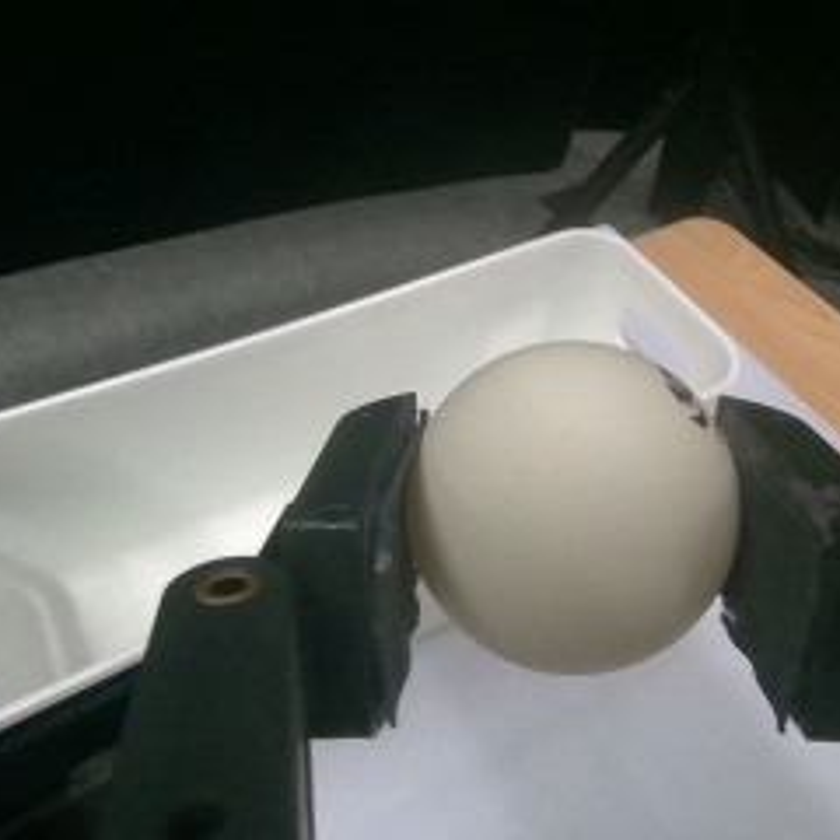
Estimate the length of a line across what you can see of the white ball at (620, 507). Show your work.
Real span ≈ 3.7 cm
Endpoints: (411, 507), (736, 507)
Apparent span = 736 - 411 = 325 px
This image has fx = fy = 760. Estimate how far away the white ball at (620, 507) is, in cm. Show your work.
Distance from the camera = focal length × real span / apparent span = 760 × 3.7 / 325 = 8.7 cm
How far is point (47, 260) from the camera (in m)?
1.16
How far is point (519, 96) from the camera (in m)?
1.28
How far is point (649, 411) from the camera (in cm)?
8.6
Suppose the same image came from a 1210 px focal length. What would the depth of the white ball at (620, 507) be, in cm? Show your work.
Distance from the camera = focal length × real span / apparent span = 1210 × 3.7 / 325 = 13.8 cm
